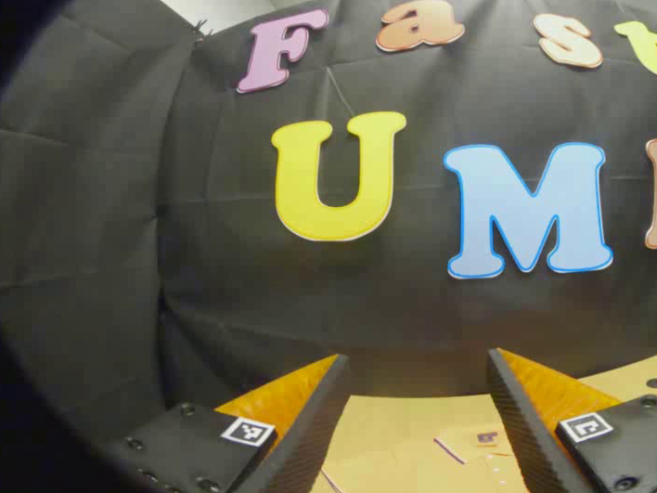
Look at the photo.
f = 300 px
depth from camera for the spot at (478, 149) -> It's roughly 52.9 centimetres from the lens.
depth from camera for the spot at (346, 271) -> It's roughly 67.8 centimetres from the lens.
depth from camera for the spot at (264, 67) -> It's roughly 72.3 centimetres from the lens.
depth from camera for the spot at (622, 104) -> It's roughly 35.0 centimetres from the lens.
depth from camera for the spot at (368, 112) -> It's roughly 62.6 centimetres from the lens.
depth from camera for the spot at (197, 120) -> It's roughly 79.3 centimetres from the lens.
